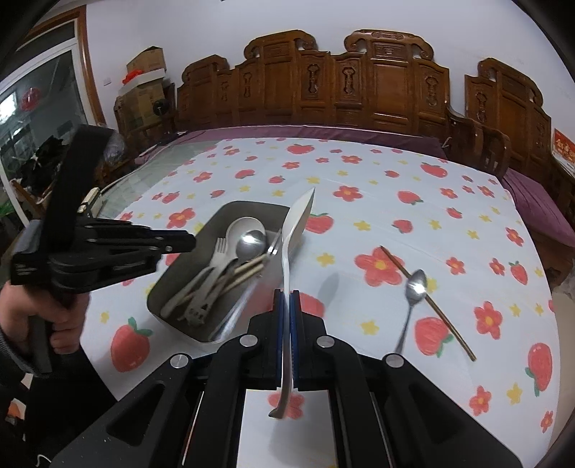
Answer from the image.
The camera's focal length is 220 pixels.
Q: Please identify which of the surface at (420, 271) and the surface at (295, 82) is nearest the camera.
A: The surface at (420, 271).
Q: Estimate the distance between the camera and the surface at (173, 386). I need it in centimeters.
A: Approximately 5.3 cm.
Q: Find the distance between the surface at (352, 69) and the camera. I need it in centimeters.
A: Approximately 94.5 cm.
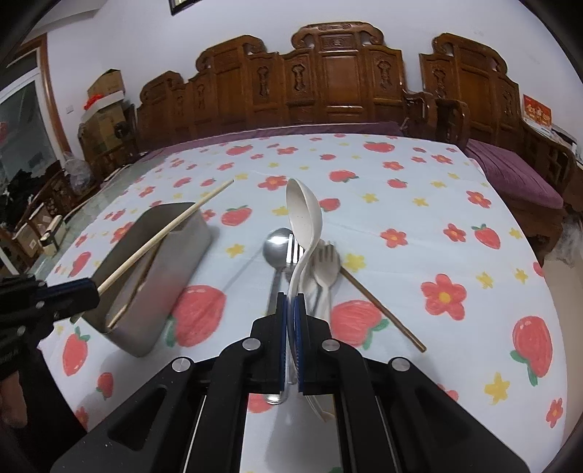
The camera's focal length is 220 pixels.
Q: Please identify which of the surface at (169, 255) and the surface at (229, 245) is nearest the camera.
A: The surface at (169, 255).
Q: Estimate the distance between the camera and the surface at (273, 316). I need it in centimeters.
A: Approximately 9.9 cm.
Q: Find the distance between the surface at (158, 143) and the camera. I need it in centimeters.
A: Approximately 152.6 cm.
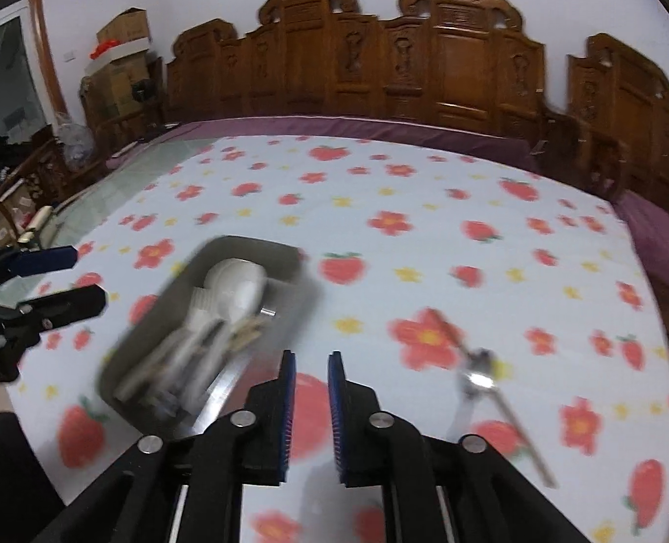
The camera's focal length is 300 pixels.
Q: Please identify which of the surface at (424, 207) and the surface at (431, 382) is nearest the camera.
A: The surface at (431, 382).
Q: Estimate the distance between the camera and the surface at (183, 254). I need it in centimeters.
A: Approximately 38.3 cm.
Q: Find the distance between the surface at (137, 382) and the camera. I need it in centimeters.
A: Approximately 21.6 cm.
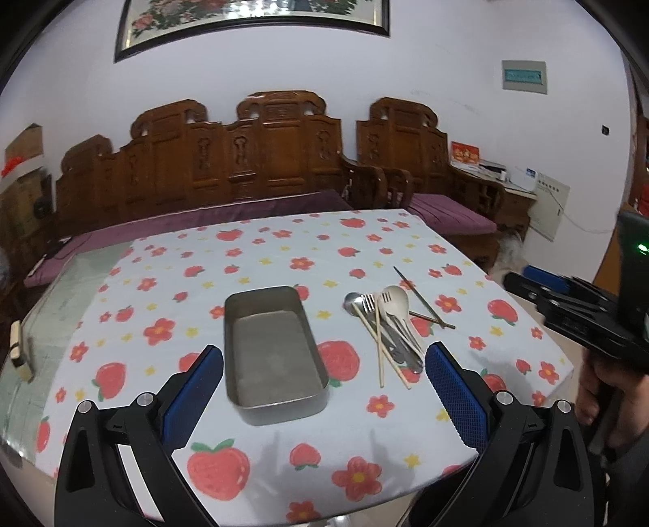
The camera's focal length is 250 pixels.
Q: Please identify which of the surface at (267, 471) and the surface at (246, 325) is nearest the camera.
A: The surface at (267, 471).
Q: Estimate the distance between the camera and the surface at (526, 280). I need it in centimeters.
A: Approximately 16.8 cm.
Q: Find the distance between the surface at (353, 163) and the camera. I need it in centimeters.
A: Approximately 119.5 cm.
